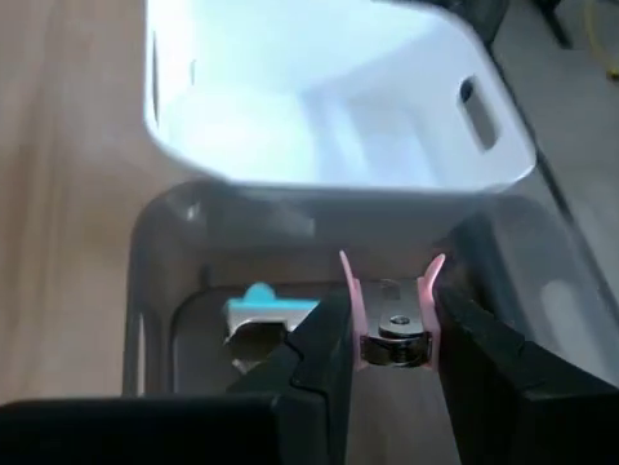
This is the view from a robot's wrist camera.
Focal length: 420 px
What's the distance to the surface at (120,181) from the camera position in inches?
9.4
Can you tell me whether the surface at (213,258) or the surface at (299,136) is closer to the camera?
surface at (213,258)
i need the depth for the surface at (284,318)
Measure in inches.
7.9
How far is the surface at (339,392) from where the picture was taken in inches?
2.9
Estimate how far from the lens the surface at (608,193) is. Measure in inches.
69.9
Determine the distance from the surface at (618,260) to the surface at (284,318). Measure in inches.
74.1
